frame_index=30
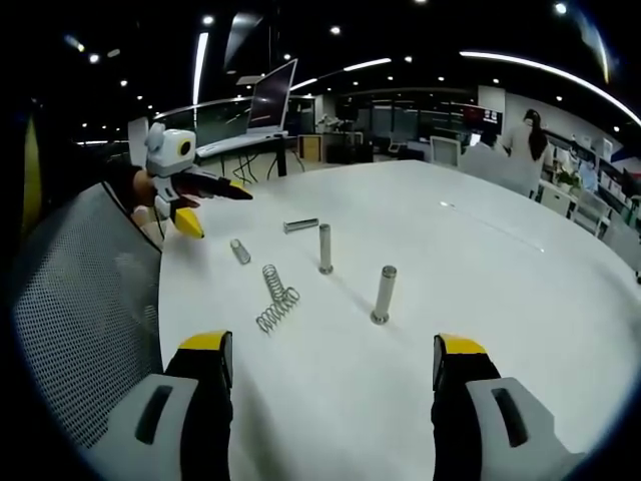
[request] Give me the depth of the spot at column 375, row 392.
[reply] 12.6 cm
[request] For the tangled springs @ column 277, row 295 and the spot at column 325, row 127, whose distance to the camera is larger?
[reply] The spot at column 325, row 127
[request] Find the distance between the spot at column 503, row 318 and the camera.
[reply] 16.5 cm
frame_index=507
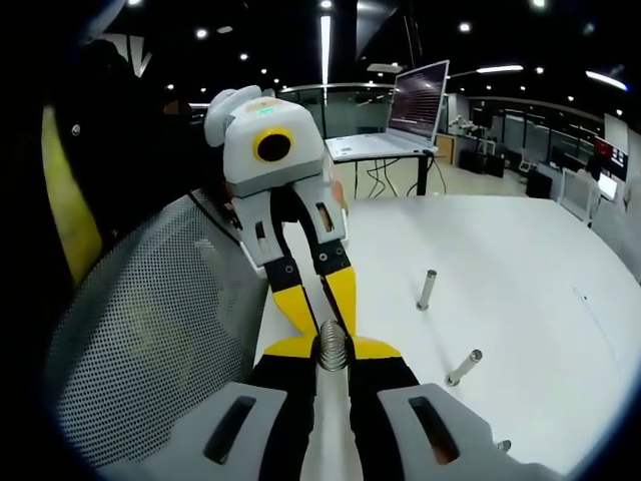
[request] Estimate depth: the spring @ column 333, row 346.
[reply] 10.9 cm
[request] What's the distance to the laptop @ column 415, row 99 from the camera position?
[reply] 47.2 cm
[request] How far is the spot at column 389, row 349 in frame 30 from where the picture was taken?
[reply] 15.8 cm
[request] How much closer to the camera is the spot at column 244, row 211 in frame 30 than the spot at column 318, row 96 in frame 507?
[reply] 402.5 cm
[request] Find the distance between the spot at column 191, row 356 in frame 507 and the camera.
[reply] 15.8 cm
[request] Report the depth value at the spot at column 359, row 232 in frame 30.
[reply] 33.5 cm
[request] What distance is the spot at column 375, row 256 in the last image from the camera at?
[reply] 35.4 cm
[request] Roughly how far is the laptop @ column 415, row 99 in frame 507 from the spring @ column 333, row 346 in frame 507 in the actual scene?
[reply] 64.7 cm
